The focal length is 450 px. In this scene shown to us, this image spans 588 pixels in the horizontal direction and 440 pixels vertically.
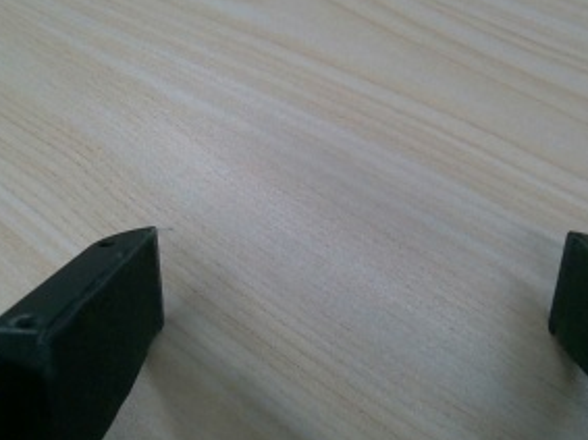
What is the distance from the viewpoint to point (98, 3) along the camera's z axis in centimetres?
15.3

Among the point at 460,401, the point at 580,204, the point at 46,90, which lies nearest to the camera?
the point at 460,401

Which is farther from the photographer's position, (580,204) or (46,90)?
(46,90)

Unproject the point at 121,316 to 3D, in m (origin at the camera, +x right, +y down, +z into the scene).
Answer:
(-0.027, 0.015, 0.071)

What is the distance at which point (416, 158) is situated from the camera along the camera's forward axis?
12.0cm

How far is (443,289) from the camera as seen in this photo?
0.103 m

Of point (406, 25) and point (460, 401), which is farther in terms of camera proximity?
point (406, 25)

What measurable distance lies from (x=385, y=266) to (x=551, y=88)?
0.256 feet

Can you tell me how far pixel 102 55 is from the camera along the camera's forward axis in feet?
0.462

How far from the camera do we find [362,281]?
104mm

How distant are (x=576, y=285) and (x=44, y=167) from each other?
0.416 ft

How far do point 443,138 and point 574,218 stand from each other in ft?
0.127

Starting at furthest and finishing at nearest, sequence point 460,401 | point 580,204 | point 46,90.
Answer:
1. point 46,90
2. point 580,204
3. point 460,401

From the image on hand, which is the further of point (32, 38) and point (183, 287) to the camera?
point (32, 38)

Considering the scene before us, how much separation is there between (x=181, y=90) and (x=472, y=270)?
9.4 centimetres

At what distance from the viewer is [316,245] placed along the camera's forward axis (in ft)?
0.357

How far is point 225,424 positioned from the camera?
0.092 meters

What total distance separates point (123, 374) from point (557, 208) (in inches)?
4.14

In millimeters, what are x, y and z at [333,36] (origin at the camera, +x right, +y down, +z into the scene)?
(13, -58, 142)

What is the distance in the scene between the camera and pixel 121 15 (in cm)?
14.9

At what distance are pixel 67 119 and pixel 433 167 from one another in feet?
0.336

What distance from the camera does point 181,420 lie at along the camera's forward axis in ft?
0.303

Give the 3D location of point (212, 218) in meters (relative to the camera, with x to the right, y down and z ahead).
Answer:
(-0.020, 0.000, 0.113)
